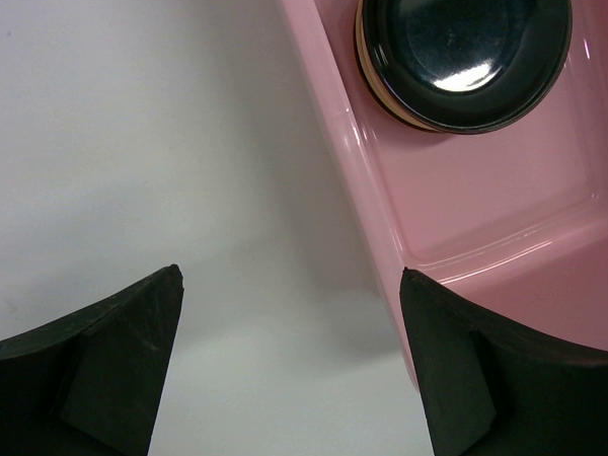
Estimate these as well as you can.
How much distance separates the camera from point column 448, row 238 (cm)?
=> It's about 36.3cm away.
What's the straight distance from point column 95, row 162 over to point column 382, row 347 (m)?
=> Best guess: 0.297m.
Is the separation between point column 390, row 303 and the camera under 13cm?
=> nope
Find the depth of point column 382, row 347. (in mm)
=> Its depth is about 372mm.
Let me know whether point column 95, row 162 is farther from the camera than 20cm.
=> yep
